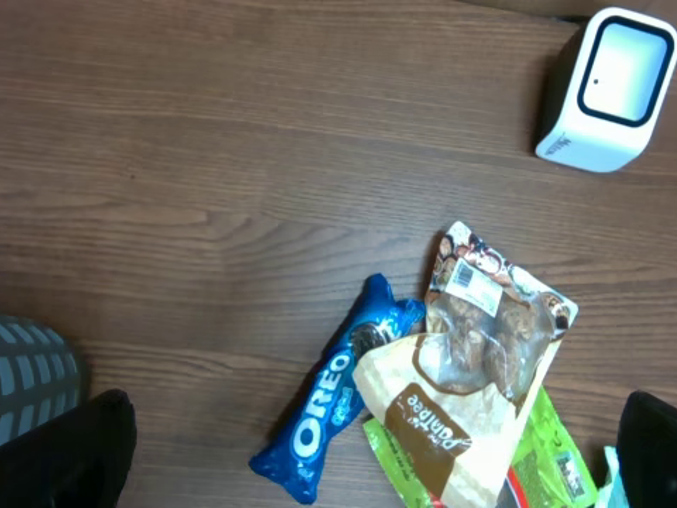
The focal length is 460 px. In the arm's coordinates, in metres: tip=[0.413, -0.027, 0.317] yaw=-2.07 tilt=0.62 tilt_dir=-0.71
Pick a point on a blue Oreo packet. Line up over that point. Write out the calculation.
Blue Oreo packet: at (288, 463)
Where the gripper would land: (313, 344)
Gap right in the image ≈ -0.019 m
Gap up in the image ≈ -0.091 m
Image right, in the arm's axes = (cos(yaw), sin(yaw)) = (cos(-2.07), sin(-2.07)) = (-0.479, -0.878)
Image up, in the arm's axes = (-sin(yaw), cos(yaw)) = (0.878, -0.479)
Move = gap right * image right + gap up * image up = -0.019 * (-0.479, -0.878) + (-0.091) * (0.878, -0.479) = (-0.071, 0.060) m
Target = tip + move = (0.413, -0.027) + (-0.071, 0.060) = (0.342, 0.033) m
Distance to move = sqrt((-0.071)^2 + 0.060^2) = 0.093 m
Lined up to begin with (within 0.02 m)? 0.093 >= 0.02, so no
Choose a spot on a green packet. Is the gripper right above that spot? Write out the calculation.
Green packet: at (547, 480)
Where the gripper would land: (313, 344)
Gap right in the image ≈ 0.210 m
Gap up in the image ≈ -0.117 m
Image right, in the arm's axes = (cos(yaw), sin(yaw)) = (cos(-2.07), sin(-2.07)) = (-0.479, -0.878)
Image up, in the arm's axes = (-sin(yaw), cos(yaw)) = (0.878, -0.479)
Move = gap right * image right + gap up * image up = 0.210 * (-0.479, -0.878) + (-0.117) * (0.878, -0.479) = (-0.203, -0.128) m
Target = tip + move = (0.413, -0.027) + (-0.203, -0.128) = (0.210, -0.155) m
Distance to move = sqrt((-0.203)^2 + (-0.128)^2) = 0.240 m
Lined up (within 0.02 m)? 0.240 >= 0.02, so no
